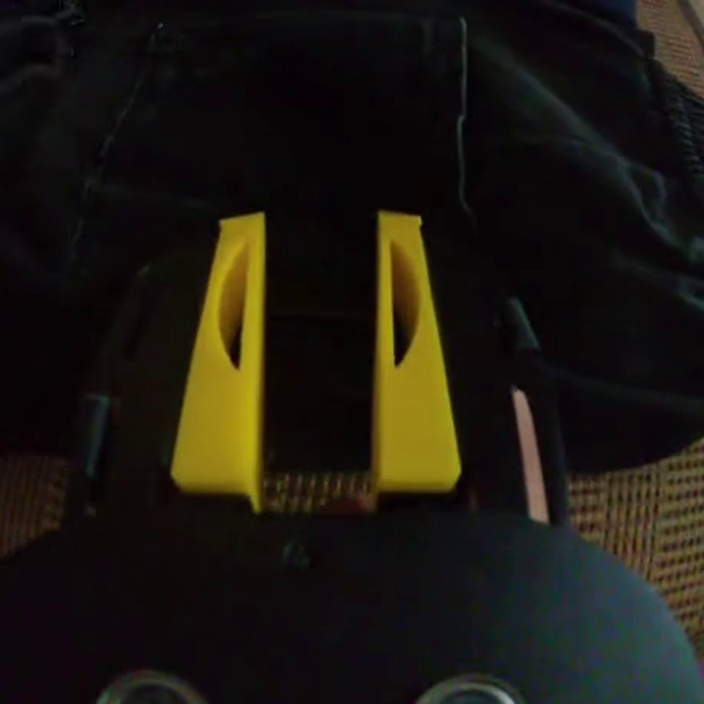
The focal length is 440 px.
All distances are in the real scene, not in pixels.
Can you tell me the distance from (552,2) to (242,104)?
8.72 inches

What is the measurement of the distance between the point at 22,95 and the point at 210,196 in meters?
0.169

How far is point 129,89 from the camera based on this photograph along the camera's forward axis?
21.6 cm

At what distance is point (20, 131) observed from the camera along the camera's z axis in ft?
0.658

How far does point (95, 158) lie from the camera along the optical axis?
204 millimetres

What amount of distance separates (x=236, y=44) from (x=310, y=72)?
6.1 cm

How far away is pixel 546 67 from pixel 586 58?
3.3 centimetres

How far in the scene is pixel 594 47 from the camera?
0.701 feet

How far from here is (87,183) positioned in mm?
200

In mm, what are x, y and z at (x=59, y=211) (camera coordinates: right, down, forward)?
(-154, -65, 194)

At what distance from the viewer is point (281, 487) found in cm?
19.2

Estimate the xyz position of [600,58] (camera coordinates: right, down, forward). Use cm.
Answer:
(16.4, -17.2, 21.3)

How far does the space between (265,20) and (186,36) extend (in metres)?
0.054

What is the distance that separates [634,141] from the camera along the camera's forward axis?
20.3cm

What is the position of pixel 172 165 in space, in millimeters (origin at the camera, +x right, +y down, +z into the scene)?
(-94, -93, 203)

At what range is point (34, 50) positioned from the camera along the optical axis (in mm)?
216

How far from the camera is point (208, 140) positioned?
207 mm

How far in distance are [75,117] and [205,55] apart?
91mm
